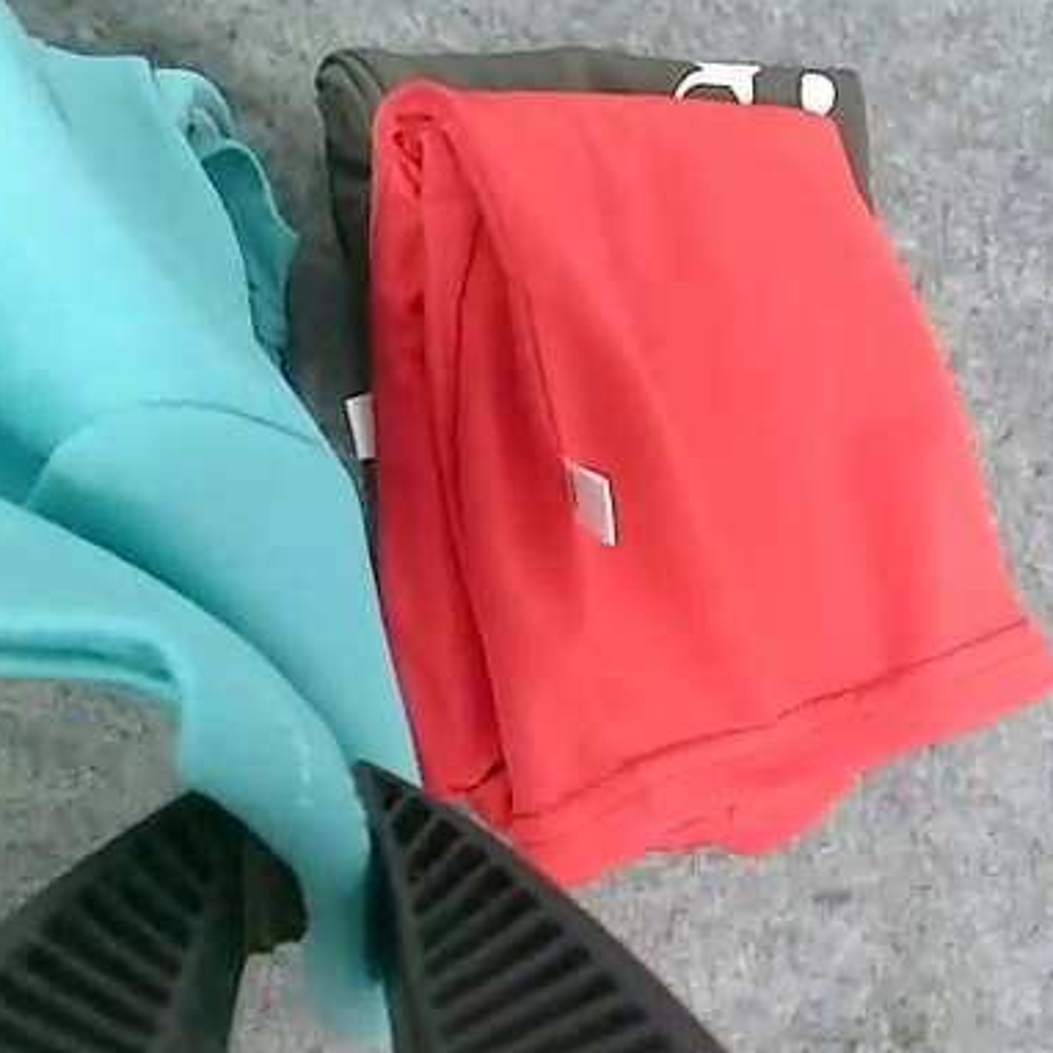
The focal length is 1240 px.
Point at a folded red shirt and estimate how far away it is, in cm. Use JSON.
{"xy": [685, 481], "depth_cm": 27.3}
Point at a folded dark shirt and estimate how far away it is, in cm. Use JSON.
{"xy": [340, 260], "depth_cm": 29.9}
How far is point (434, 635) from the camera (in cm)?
26.6
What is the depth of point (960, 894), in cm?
35.6
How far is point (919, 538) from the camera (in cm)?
29.2
